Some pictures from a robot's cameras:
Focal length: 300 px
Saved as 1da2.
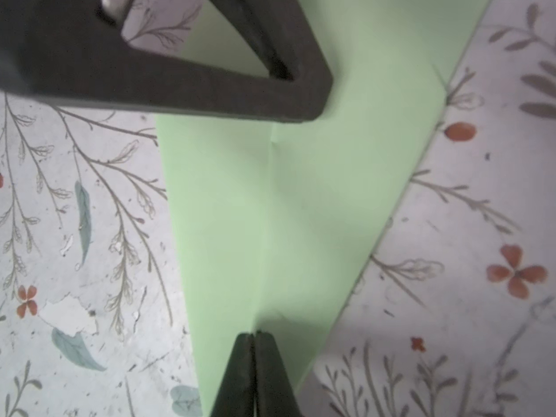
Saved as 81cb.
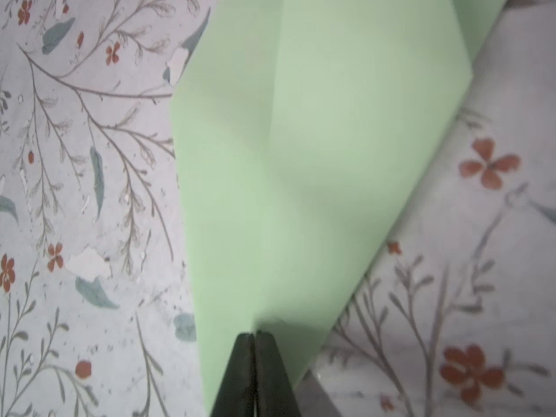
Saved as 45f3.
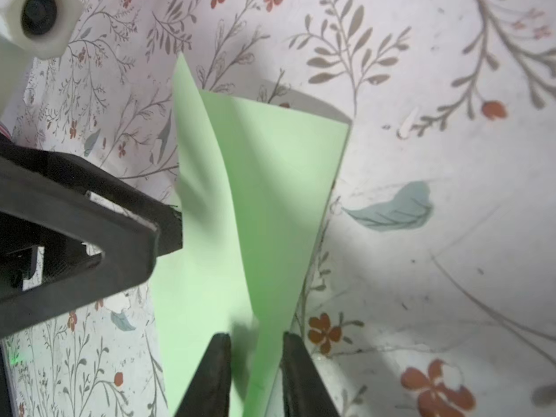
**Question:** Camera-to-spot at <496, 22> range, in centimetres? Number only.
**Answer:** 8.8

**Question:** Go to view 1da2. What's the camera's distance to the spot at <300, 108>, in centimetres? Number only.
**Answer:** 8.7

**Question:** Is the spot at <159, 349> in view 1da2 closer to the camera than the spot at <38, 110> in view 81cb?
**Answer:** Yep.

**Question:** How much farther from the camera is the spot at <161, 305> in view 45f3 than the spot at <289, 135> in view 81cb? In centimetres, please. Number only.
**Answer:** 6.7

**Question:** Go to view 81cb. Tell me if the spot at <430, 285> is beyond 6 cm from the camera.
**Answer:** Yep.

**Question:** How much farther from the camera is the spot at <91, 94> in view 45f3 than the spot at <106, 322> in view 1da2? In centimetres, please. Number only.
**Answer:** 13.5

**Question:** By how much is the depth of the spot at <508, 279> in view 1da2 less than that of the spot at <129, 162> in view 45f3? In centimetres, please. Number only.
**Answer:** 11.7

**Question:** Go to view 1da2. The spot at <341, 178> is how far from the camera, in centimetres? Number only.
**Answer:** 9.8

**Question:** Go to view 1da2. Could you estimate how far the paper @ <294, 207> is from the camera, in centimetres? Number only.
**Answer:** 10.2

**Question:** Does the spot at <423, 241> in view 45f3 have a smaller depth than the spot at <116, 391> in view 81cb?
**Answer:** Yep.

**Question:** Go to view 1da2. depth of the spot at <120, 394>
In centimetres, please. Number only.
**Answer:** 11.6

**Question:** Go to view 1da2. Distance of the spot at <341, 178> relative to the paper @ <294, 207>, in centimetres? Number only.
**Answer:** 1.8

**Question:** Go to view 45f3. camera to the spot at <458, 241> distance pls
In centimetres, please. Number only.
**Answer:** 9.2

